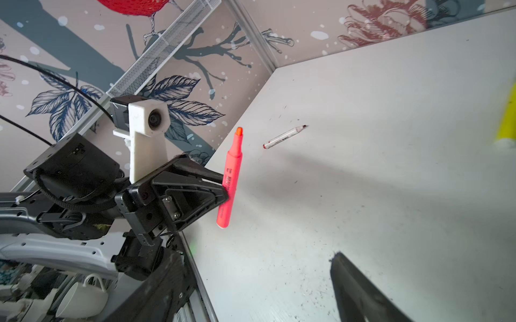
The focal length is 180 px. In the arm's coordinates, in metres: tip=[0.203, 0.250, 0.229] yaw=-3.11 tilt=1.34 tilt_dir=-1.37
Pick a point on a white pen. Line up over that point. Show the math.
White pen: at (298, 129)
Going straight down, the gripper lands at: (360, 319)
Offset right in the image ≈ -0.005 m
Offset up in the image ≈ 0.359 m
Image right, in the arm's axes = (cos(yaw), sin(yaw)) = (cos(-3.11), sin(-3.11)) = (-1.000, -0.032)
Image up, in the arm's axes = (-sin(yaw), cos(yaw)) = (0.032, -1.000)
Move = offset right × image right + offset up × image up = -0.005 × (-1.000, -0.032) + 0.359 × (0.032, -1.000) = (0.016, -0.359) m
Target = tip + move = (0.203, 0.250) + (0.016, -0.359) = (0.219, -0.109) m
Distance to move = √(0.016² + (-0.359)²) = 0.359 m
Lined up before the move (within 0.02 m)? 0.359 ≥ 0.02, so no
